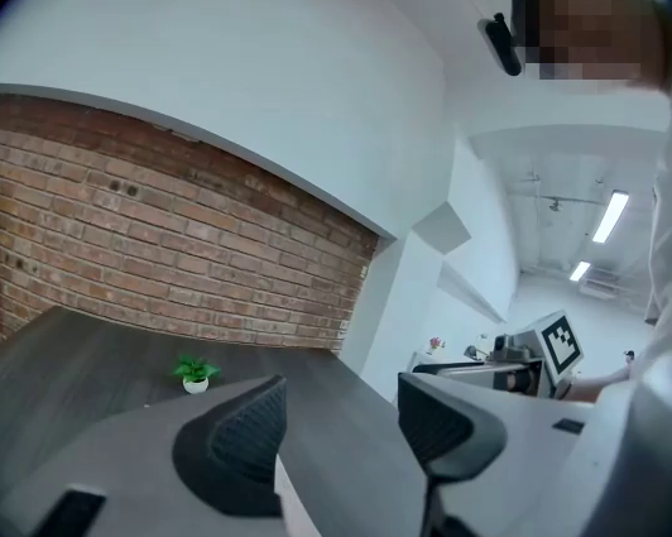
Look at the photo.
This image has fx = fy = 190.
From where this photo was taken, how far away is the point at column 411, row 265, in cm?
91.9 centimeters
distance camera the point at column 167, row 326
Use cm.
54.3 centimeters
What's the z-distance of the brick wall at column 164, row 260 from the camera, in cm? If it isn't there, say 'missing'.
52.5 centimeters
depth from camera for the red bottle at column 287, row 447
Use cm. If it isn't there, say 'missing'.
missing
